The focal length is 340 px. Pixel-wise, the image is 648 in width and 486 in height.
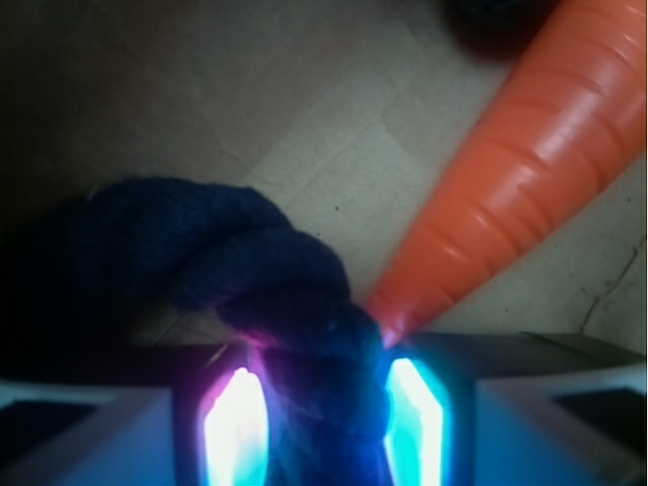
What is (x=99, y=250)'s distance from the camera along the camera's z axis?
2.61 inches
